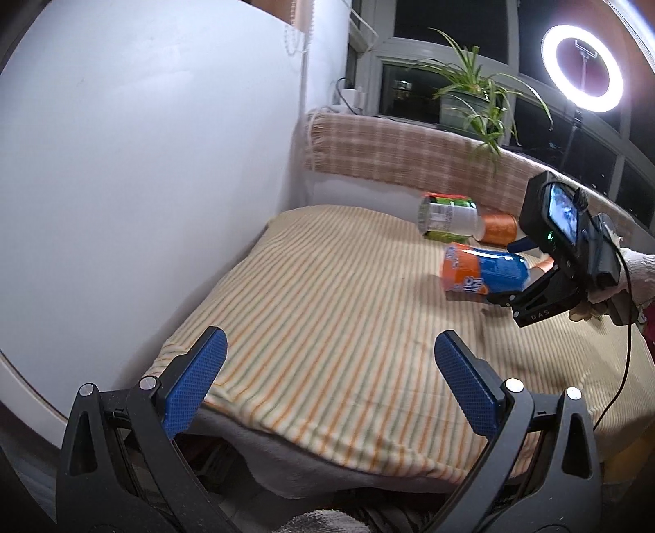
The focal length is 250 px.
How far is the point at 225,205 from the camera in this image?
0.350 metres

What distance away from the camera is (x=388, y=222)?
47.3 centimetres

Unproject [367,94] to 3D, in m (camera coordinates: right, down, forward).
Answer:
(0.185, -0.775, 0.997)

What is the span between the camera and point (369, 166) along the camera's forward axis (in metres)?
0.497

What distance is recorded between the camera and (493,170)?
0.409 meters

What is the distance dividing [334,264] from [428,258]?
153 millimetres

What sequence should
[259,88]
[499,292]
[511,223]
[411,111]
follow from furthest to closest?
[411,111] > [511,223] > [259,88] > [499,292]

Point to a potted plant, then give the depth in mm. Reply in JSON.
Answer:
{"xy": [470, 94], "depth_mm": 421}

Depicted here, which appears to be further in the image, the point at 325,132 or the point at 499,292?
the point at 325,132

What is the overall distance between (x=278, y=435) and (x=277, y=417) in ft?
0.045

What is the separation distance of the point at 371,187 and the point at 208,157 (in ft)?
1.126

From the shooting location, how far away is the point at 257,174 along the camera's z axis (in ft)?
1.343

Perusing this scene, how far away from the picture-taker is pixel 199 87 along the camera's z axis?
0.224m

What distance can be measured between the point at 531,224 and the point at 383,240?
0.266m

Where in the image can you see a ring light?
(581, 68)

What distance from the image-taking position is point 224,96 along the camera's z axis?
0.269 metres

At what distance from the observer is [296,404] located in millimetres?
171

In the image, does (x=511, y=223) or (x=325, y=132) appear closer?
(x=511, y=223)

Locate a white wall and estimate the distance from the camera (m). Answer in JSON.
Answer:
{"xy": [143, 163], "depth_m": 0.193}

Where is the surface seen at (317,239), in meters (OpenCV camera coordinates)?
(-0.016, -0.031, 0.387)
